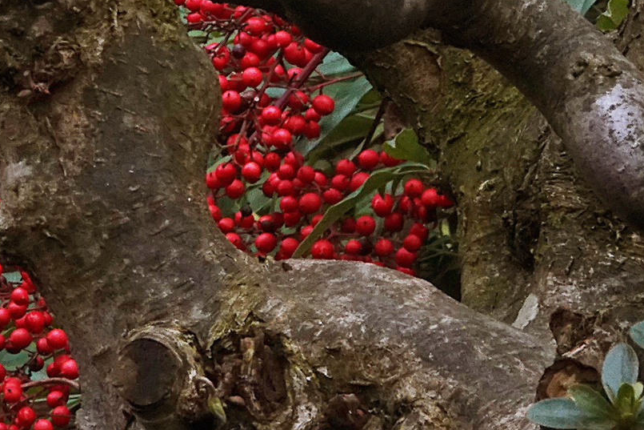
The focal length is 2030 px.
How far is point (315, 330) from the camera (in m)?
1.100
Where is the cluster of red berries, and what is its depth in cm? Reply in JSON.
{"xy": [15, 390], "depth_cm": 135.5}
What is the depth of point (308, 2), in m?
0.917
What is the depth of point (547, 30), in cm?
104.0
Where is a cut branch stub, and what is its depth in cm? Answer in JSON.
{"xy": [162, 372], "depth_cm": 106.8}
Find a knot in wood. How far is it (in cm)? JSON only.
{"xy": [147, 371], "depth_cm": 106.8}
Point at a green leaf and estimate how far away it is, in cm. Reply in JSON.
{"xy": [357, 198], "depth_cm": 138.8}
